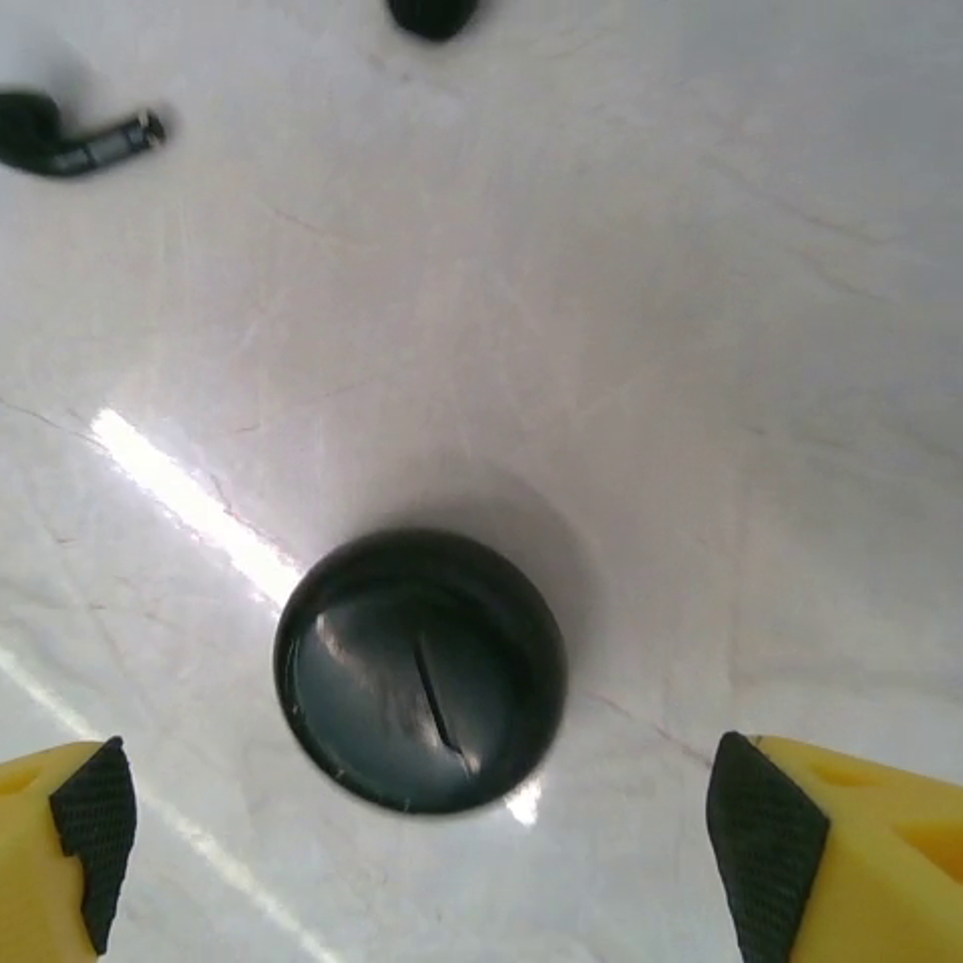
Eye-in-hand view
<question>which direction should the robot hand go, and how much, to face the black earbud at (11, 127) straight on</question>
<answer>Left 6.8 cm; up 6.8 cm</answer>
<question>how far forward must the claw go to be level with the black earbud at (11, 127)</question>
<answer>About 7.6 cm</answer>
